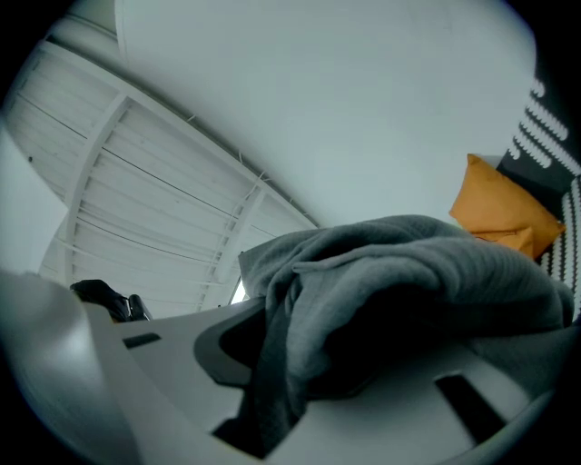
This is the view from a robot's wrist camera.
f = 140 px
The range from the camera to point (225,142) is 1073 mm.
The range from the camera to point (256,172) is 1443 mm.
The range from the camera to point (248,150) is 1096 mm.
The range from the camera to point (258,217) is 1761 mm.
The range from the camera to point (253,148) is 1045 mm.
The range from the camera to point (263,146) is 971 mm.
